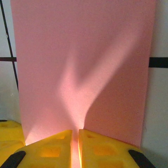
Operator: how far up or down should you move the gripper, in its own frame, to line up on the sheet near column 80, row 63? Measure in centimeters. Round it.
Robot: Up: 5cm.
